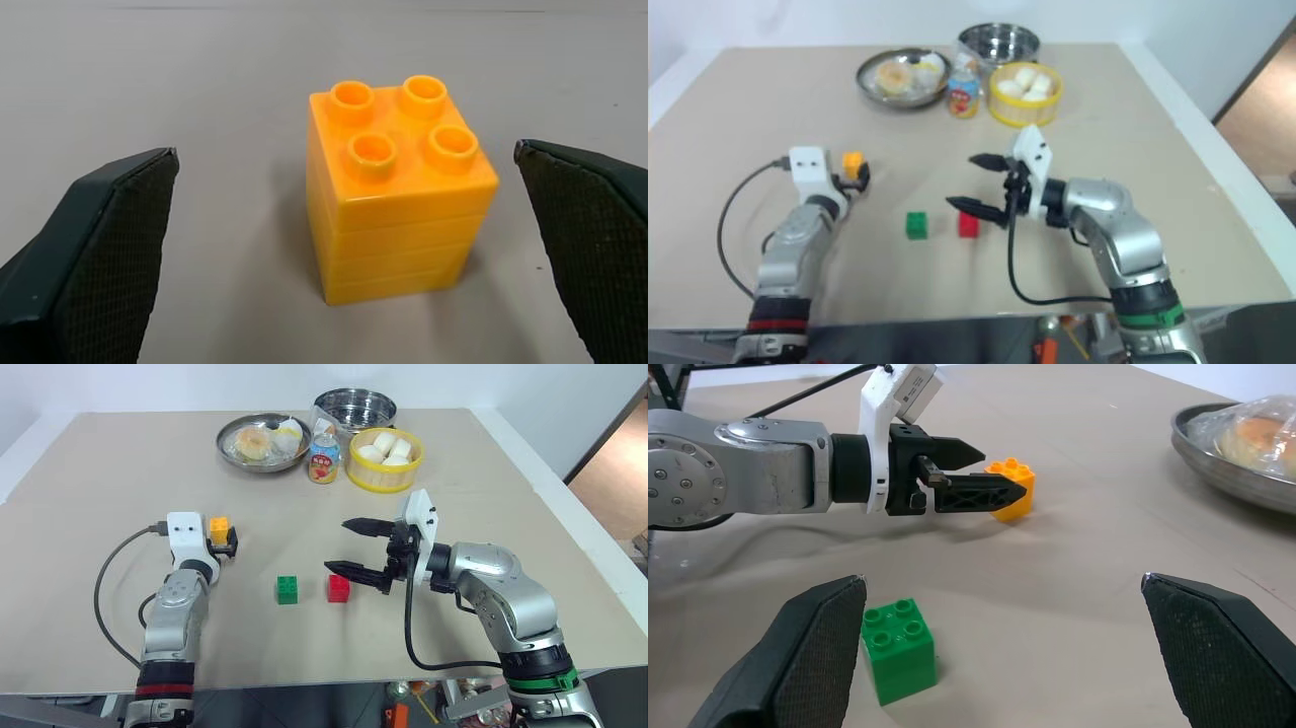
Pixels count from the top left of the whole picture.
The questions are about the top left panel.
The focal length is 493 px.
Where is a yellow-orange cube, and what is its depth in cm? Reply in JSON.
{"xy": [398, 189], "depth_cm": 9.2}
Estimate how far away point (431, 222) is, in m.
0.10
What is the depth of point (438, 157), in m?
0.09
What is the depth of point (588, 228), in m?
0.08
